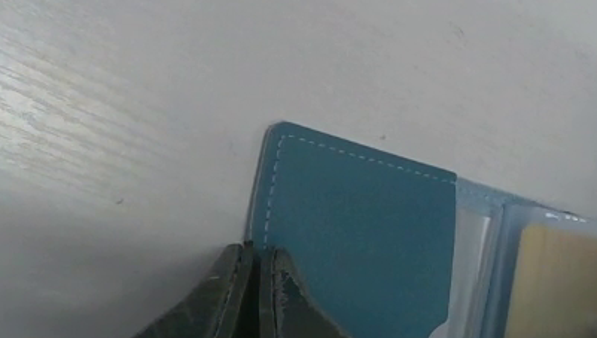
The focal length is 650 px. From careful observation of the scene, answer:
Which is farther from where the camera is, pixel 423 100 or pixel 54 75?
pixel 423 100

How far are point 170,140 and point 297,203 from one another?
3.5cm

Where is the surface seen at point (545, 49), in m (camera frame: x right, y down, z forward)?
(0.077, -0.037, 0.204)

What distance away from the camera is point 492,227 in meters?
0.19

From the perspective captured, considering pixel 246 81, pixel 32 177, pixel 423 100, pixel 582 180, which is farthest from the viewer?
pixel 582 180

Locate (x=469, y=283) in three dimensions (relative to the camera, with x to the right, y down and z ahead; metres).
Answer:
(0.048, 0.033, 0.183)

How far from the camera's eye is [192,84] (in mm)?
150

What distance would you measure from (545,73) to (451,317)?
8.2 cm

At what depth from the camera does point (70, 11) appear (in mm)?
138

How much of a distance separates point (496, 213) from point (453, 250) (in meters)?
0.02

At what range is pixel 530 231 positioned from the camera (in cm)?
18.3

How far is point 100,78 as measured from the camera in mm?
140

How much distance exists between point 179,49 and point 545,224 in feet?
0.40

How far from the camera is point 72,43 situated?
0.453 feet

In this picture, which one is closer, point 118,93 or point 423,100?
point 118,93

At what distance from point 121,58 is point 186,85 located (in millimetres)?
16

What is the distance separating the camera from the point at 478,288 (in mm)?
184

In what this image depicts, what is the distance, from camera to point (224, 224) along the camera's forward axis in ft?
0.50

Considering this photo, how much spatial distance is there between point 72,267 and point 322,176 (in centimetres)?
6.4

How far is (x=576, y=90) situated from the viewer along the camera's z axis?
0.21 metres

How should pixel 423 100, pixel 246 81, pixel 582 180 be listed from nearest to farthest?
pixel 246 81 → pixel 423 100 → pixel 582 180

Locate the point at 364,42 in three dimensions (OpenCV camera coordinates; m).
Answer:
(0.017, -0.033, 0.173)
